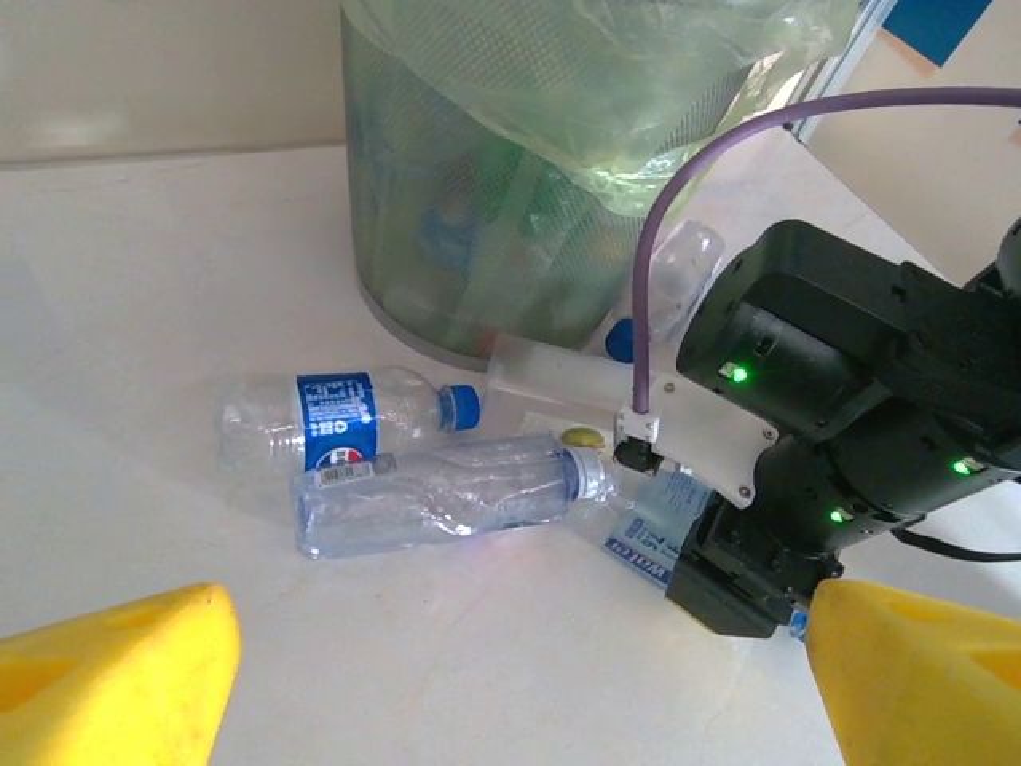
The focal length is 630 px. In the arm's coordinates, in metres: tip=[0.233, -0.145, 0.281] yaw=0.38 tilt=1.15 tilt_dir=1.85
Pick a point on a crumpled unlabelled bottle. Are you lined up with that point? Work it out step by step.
Crumpled unlabelled bottle: at (447, 497)
Where the gripper would land if lowered vertically: below the image
Error right in the image ≈ 0.009 m
Error up in the image ≈ 0.142 m
Image right, in the arm's axes = (cos(yaw), sin(yaw)) = (cos(0.38), sin(0.38)) = (0.929, 0.371)
Image up, in the arm's axes = (-sin(yaw), cos(yaw)) = (-0.371, 0.929)
Move = error right * image right + error up * image up = 0.009 * (0.929, 0.371) + 0.142 * (-0.371, 0.929) = (-0.044, 0.135) m
Target = tip + move = (0.233, -0.145) + (-0.044, 0.135) = (0.189, -0.010) m
Distance to move = sqrt((-0.044)^2 + 0.135^2) = 0.142 m
Lined up (within 0.02 m)? 0.142 >= 0.02, so no
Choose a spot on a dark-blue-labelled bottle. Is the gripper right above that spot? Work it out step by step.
Dark-blue-labelled bottle: at (343, 423)
Where the gripper would land if lowered vertically: below the image
Error right in the image ≈ -0.054 m
Error up in the image ≈ 0.178 m
Image right, in the arm's axes = (cos(yaw), sin(yaw)) = (cos(0.38), sin(0.38)) = (0.929, 0.371)
Image up, in the arm's axes = (-sin(yaw), cos(yaw)) = (-0.371, 0.929)
Move = error right * image right + error up * image up = -0.054 * (0.929, 0.371) + 0.178 * (-0.371, 0.929) = (-0.116, 0.145) m
Target = tip + move = (0.233, -0.145) + (-0.116, 0.145) = (0.117, 0.000) m
Distance to move = sqrt((-0.116)^2 + 0.145^2) = 0.186 m
Lined up (within 0.02 m)? 0.186 >= 0.02, so no
